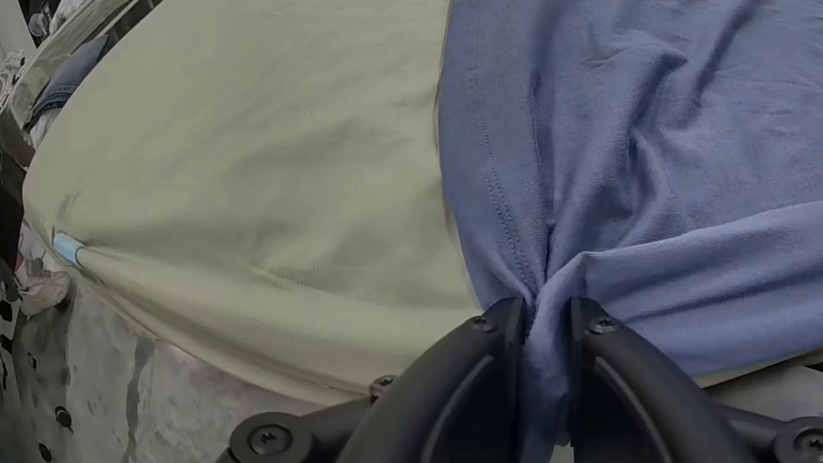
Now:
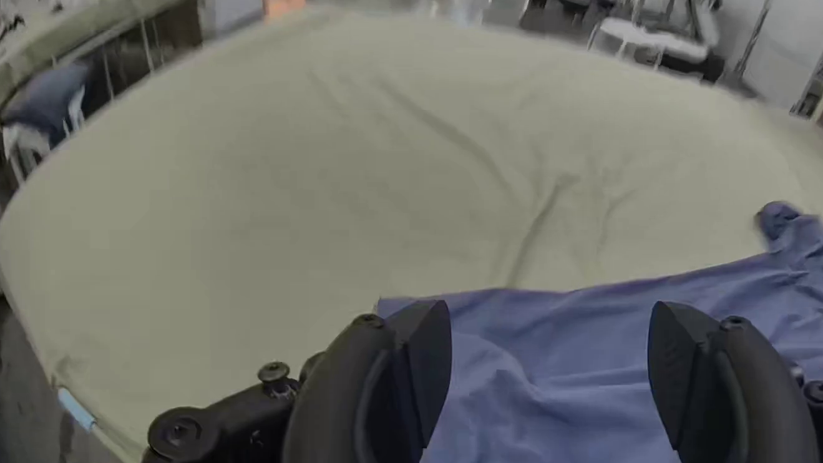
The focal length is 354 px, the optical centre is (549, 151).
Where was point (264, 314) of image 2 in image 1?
[287, 34]
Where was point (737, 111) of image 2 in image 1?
out of view
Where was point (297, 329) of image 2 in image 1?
[322, 31]
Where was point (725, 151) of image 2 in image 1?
out of view
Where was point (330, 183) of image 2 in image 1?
out of view
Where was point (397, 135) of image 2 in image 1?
out of view
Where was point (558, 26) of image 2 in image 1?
out of view
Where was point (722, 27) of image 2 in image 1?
out of view
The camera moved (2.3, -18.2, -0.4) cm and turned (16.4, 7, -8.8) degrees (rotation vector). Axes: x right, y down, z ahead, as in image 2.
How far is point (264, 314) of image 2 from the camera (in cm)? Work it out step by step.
Same point in image 1: (287, 34)
Lens distortion: too large to triangulate
Depth by eye: about 19.8 cm
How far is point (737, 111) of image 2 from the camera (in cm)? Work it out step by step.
Same point in image 1: out of view, so can't triangulate
Depth by eye: about 101.0 cm
